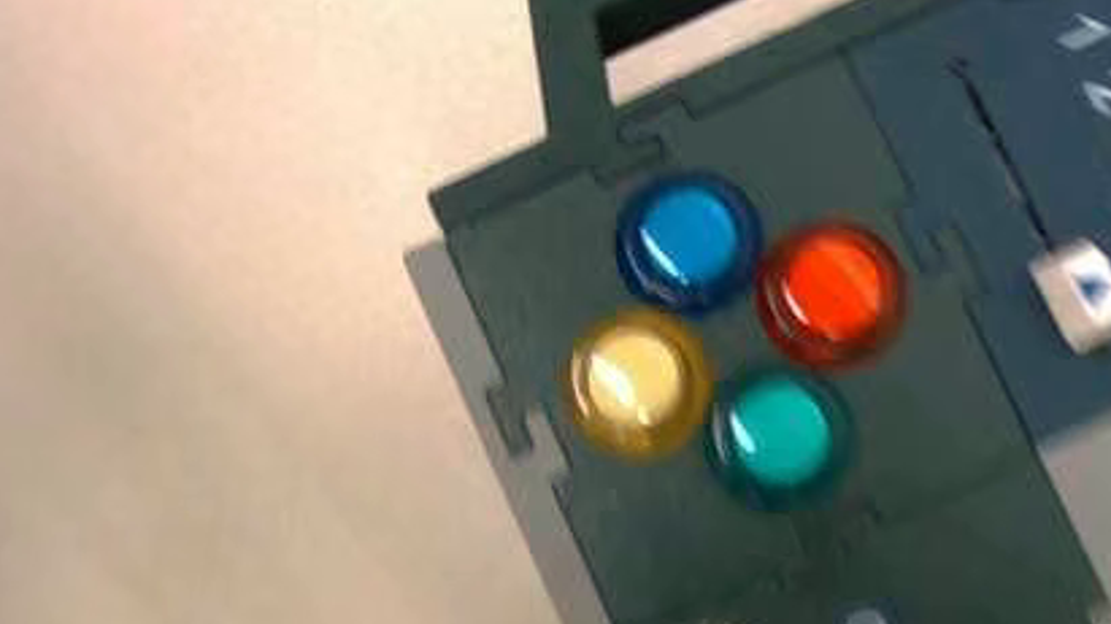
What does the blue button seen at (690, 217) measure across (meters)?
0.030 meters
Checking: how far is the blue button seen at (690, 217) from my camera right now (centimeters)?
24.9 centimeters
